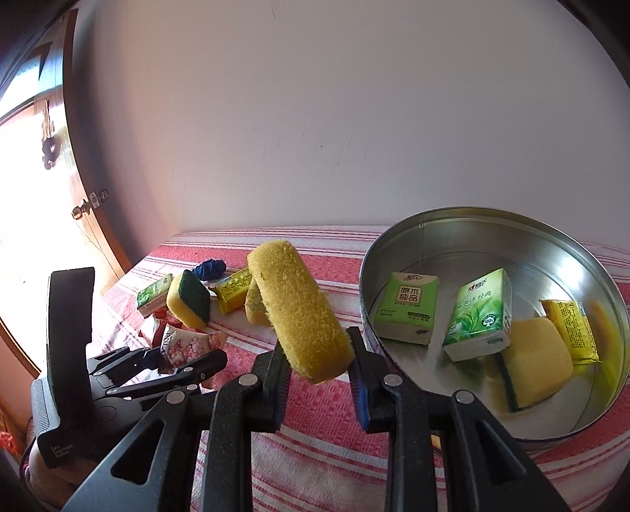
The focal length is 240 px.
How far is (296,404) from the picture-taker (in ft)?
0.537

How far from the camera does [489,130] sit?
0.219 metres

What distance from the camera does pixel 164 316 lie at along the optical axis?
288 mm

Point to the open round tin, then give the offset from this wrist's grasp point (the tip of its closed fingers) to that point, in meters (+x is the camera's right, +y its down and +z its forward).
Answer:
(473, 236), offset (0.183, -0.075, 0.109)

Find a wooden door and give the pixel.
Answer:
(83,205)

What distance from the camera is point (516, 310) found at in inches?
6.94

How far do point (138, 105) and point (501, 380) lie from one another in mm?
818

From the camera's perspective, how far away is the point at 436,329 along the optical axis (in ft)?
0.622

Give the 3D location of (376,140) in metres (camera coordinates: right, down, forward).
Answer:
(0.086, -0.180, 0.298)

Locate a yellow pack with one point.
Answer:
(571,327)

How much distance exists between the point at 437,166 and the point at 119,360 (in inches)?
16.43

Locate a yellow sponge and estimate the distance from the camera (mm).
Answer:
(303,315), 93 mm

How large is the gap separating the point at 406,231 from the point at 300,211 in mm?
227

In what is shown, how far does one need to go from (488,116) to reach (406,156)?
13.9cm

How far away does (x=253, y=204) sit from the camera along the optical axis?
1.467 ft

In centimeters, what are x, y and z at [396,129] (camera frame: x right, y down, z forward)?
(11.0, -19.0, 27.7)

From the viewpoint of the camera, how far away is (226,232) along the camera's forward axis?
47.9 cm

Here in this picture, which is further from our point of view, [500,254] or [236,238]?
[236,238]

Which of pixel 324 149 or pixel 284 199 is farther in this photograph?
pixel 284 199

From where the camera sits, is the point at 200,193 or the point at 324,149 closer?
the point at 324,149

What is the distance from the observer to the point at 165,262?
437mm
